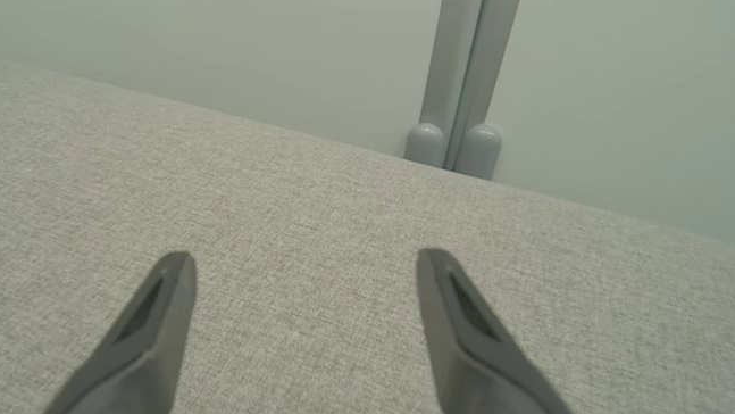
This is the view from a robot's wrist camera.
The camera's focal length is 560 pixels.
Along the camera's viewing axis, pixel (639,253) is 26 cm out.
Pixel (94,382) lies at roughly 7 cm from the camera.
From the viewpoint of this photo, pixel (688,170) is 57 cm away.
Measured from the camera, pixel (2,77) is 33 cm away.
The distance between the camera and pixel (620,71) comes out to 54 cm.
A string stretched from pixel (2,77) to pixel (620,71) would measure 50 cm.
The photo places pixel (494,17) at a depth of 54 cm.
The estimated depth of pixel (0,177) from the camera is 23 cm.
